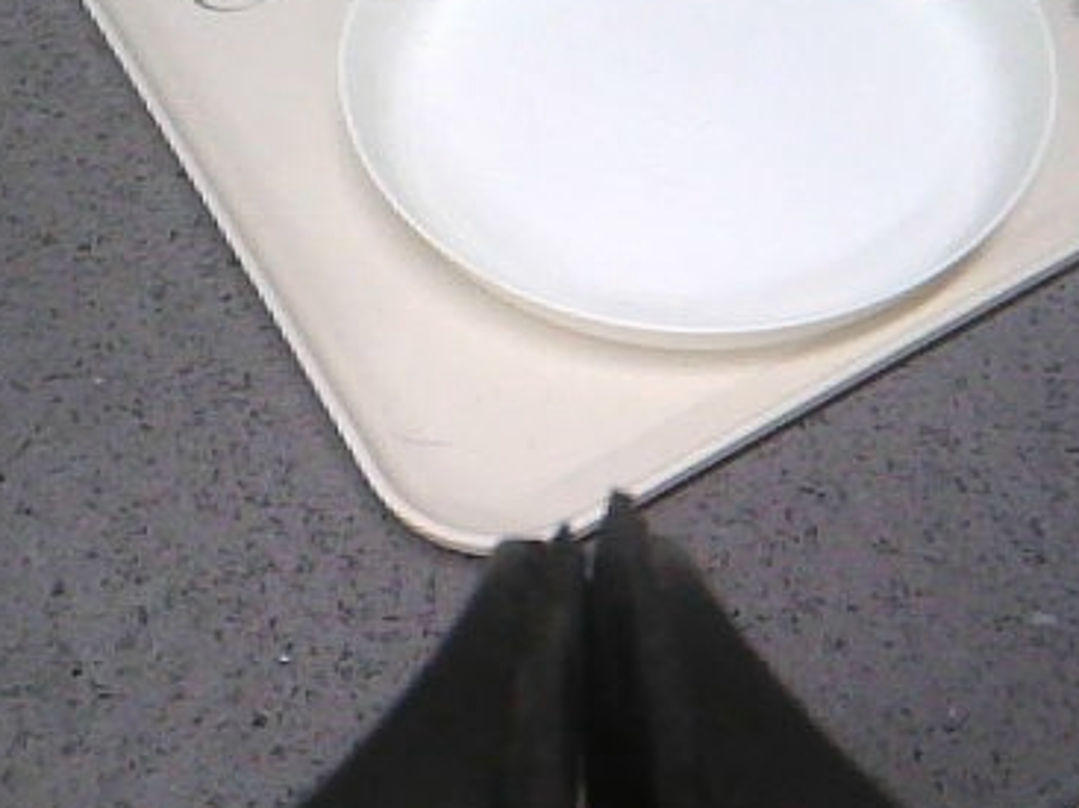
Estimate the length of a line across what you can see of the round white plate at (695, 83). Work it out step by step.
True span: about 18.1 cm
Edge pixels: (342, 85), (1054, 85)
Span in the image = 1054 - 342 = 712 px
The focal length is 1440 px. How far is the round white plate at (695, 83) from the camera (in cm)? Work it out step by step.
Distance = focal length * true span / span in the image = 1440 * 18.1 / 712 = 36.6 cm
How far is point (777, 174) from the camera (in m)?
0.368
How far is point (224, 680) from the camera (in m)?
0.297
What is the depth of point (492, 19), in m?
0.401
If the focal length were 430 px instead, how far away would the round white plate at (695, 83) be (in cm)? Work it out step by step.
Distance = focal length * true span / span in the image = 430 * 18.1 / 712 = 10.9 cm
